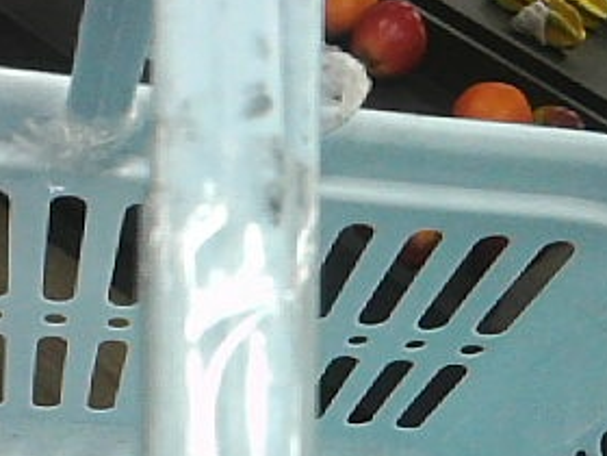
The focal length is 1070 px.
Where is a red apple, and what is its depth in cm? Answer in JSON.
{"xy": [391, 31], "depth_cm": 135.3}
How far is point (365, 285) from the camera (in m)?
0.272
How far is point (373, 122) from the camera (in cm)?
22.2
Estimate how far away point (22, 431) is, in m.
0.331
